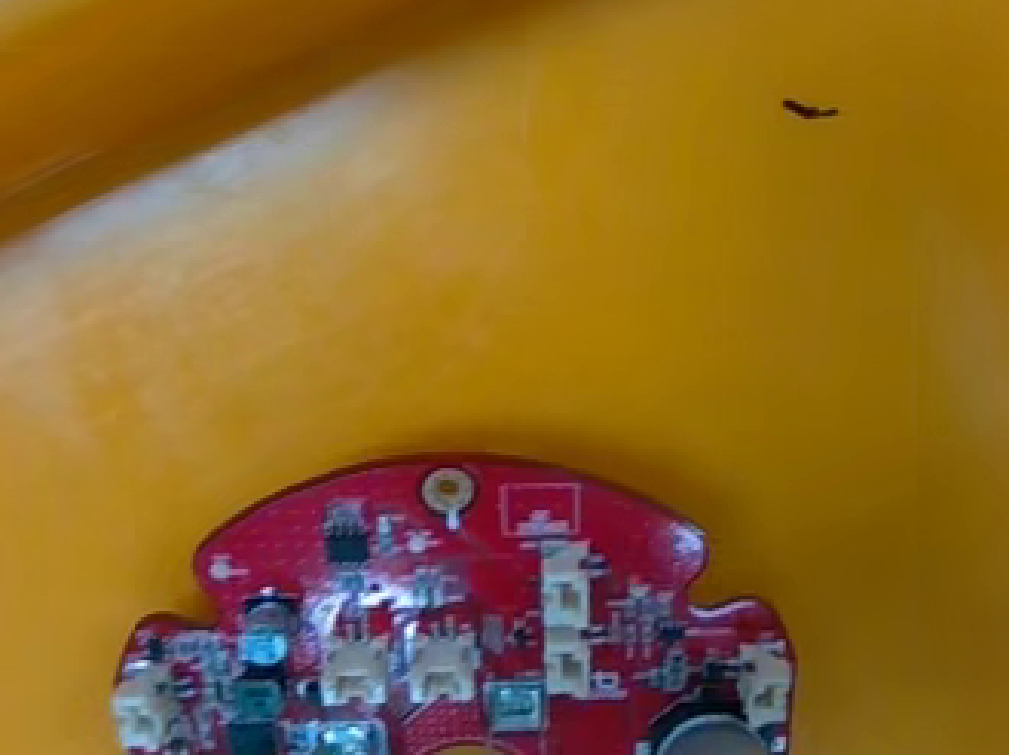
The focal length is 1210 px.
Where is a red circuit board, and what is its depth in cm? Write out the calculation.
Position in the image: (567, 631)
Edge pixels: (117, 712), (787, 712)
Span in the image = 787 - 117 = 670 px
Real span ≈ 8.8 cm
Depth = focal length × real span / span in the image = 1210 × 8.8 / 670 = 15.9 cm
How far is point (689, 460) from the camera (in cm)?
16.8
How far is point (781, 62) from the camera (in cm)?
15.3
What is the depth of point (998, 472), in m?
0.172
